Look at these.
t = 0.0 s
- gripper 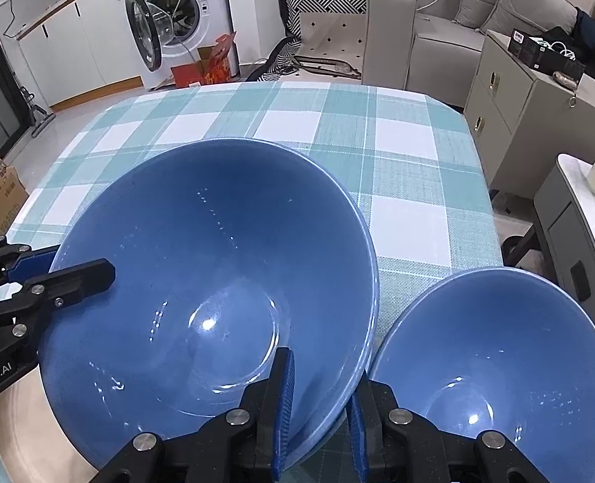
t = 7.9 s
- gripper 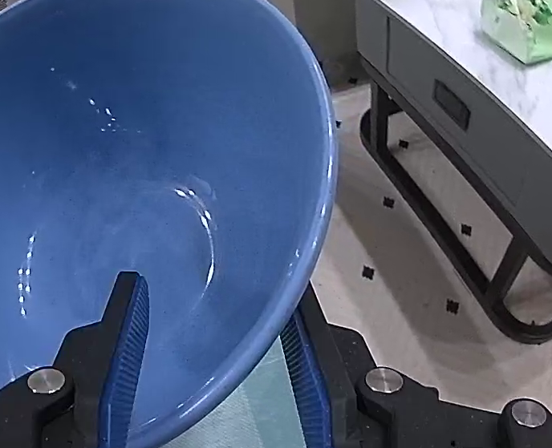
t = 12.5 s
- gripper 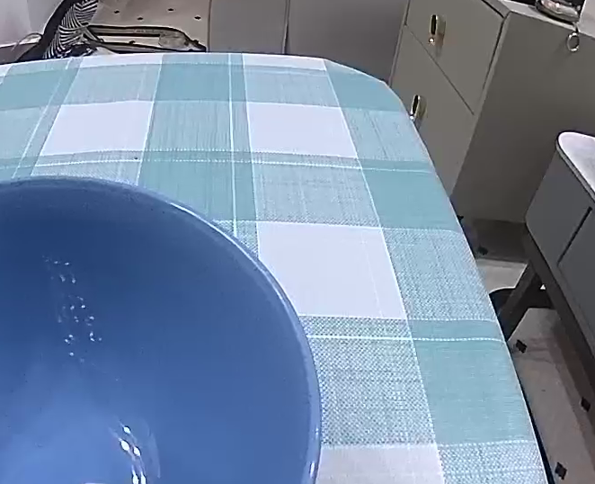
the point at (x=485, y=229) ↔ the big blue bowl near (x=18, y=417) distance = 41.8 in.
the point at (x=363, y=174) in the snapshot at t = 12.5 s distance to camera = 15.1 in.
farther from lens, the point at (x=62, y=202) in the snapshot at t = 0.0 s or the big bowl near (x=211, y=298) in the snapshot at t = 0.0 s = The point at (x=62, y=202) in the snapshot at t = 0.0 s.
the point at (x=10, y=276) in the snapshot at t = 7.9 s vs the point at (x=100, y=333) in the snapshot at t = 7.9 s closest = The point at (x=100, y=333) in the snapshot at t = 7.9 s.
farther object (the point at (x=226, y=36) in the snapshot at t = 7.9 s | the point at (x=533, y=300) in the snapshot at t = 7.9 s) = The point at (x=533, y=300) in the snapshot at t = 7.9 s.
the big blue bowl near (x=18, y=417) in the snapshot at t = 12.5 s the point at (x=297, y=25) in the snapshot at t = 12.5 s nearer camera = The big blue bowl near (x=18, y=417) in the snapshot at t = 12.5 s.
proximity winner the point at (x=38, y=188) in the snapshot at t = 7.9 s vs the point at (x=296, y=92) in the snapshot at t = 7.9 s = The point at (x=296, y=92) in the snapshot at t = 7.9 s.
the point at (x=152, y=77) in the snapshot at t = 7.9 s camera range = 7.1 in.
